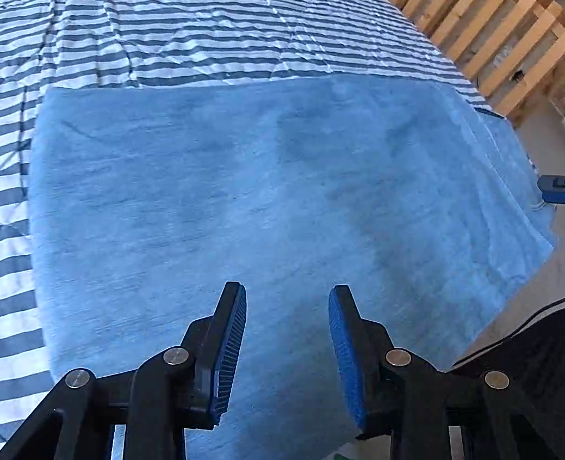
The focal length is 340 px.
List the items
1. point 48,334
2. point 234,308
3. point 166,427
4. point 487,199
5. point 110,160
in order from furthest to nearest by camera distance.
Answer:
point 487,199 → point 110,160 → point 48,334 → point 234,308 → point 166,427

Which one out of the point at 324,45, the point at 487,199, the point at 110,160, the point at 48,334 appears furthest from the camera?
the point at 324,45

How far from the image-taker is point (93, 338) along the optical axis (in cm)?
14.0

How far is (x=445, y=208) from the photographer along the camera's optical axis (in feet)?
0.855

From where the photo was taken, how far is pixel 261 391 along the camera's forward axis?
15.4 cm

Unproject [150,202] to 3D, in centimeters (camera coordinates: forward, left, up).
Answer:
(17.8, 7.4, 1.5)

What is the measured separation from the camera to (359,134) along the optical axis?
0.255 meters

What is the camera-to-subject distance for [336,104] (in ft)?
0.854

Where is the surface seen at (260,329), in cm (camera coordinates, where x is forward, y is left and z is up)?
(16.9, 1.1, -5.2)

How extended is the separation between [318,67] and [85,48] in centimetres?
25.2

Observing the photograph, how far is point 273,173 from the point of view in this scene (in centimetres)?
20.8

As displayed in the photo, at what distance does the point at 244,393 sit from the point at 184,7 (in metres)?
0.396

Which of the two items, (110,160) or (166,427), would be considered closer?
(166,427)

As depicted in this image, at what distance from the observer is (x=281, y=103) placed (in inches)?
9.43

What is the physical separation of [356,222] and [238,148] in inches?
3.58

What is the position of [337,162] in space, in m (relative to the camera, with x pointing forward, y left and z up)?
(0.231, -0.039, 0.048)

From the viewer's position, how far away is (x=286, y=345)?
16.8cm

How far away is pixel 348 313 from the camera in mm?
97

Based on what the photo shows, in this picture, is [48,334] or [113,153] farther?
[113,153]

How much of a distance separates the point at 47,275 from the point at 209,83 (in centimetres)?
20.7

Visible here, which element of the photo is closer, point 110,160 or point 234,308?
point 234,308

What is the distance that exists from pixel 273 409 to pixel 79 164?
0.570 ft

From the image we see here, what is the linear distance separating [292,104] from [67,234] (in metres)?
0.183
